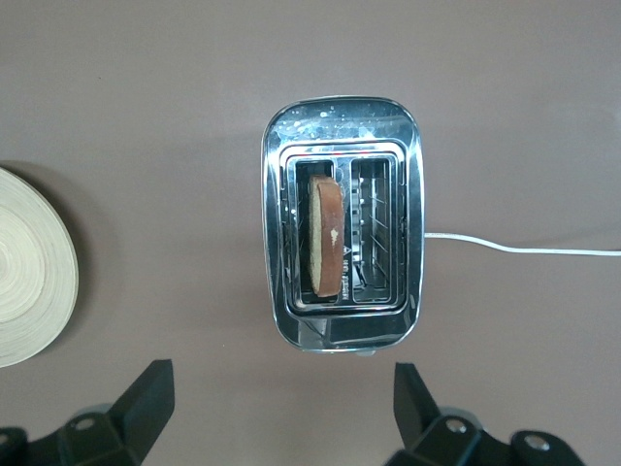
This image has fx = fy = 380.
the toaster at (359, 141) real width:
15.4 centimeters
range to the toaster at (359, 141):
34.5 centimeters
the toaster at (359, 141) major axis length:
24.6 centimeters
the toaster at (359, 141) to the bread at (326, 216) straight line:
8.8 centimeters
